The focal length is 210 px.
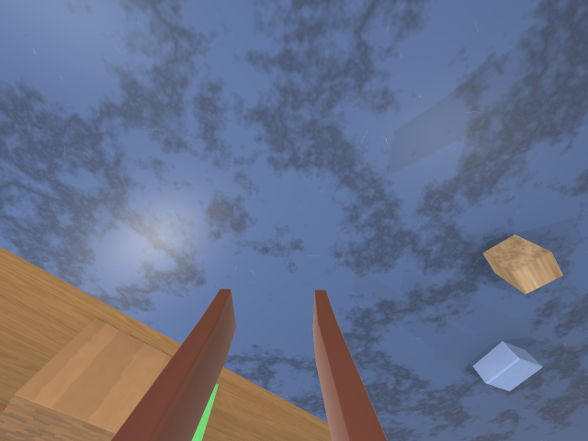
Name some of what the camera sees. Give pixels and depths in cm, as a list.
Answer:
- block (523, 264): 15.9 cm

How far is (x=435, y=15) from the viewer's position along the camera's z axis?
0.405ft

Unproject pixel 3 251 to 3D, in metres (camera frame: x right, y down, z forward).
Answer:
(-1.345, 0.142, 0.986)

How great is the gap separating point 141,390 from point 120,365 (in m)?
0.167

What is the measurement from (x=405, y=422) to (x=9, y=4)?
533mm

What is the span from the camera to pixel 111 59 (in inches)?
5.22

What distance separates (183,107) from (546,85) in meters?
0.236

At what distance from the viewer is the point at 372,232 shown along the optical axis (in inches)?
7.01

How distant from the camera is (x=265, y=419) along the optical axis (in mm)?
1515

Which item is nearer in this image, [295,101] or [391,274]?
[295,101]

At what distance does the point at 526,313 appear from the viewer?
21.2cm

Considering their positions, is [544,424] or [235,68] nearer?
[235,68]

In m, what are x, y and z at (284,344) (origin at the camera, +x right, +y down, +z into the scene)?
(-0.010, 0.135, 0.231)

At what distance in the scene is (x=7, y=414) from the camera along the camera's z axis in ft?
2.829

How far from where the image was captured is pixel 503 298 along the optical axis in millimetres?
204

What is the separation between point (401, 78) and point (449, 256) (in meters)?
0.149

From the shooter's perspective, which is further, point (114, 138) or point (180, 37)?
point (114, 138)

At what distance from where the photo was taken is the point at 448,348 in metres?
0.232
